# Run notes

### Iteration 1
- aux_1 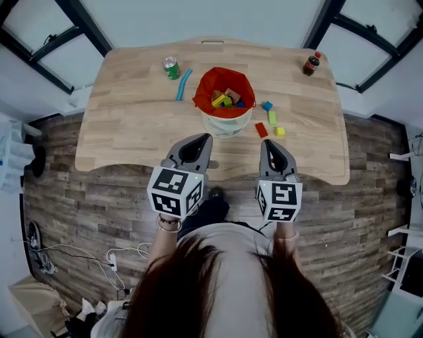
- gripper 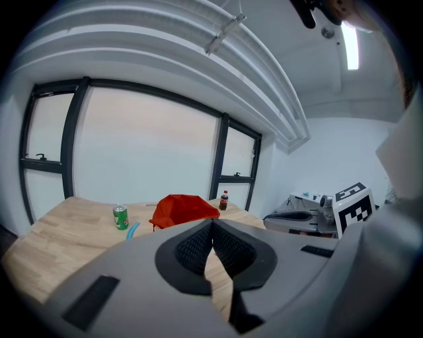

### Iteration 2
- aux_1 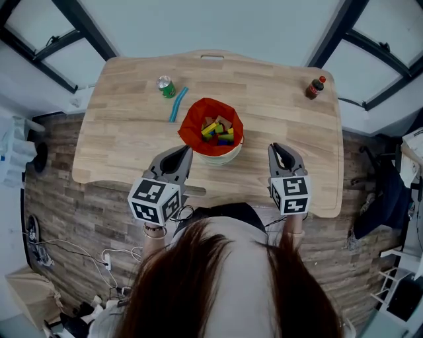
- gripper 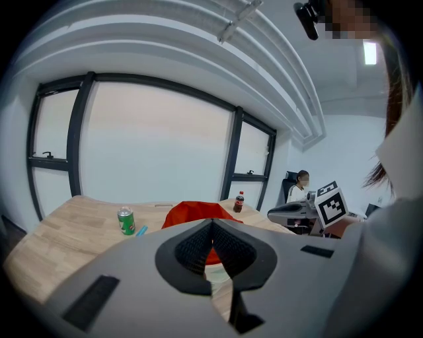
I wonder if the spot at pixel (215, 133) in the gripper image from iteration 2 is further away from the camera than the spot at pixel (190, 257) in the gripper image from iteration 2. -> yep
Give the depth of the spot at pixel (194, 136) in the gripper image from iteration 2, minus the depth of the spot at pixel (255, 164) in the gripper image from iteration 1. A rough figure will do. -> -750 mm
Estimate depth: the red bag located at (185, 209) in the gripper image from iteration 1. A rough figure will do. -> 336 mm
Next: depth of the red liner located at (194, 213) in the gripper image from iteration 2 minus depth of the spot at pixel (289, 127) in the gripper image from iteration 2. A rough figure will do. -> -1006 mm
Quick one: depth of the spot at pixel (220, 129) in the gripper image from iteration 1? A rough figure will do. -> 1246 mm
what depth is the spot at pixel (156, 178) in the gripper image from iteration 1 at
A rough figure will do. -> 972 mm
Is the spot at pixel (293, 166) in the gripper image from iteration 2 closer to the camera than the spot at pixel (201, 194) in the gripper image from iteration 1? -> nope
